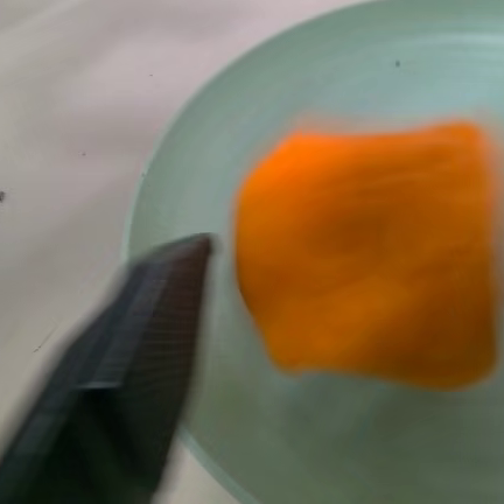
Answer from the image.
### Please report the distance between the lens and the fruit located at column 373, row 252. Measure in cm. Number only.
9.0

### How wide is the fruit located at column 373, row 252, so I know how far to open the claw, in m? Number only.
0.055

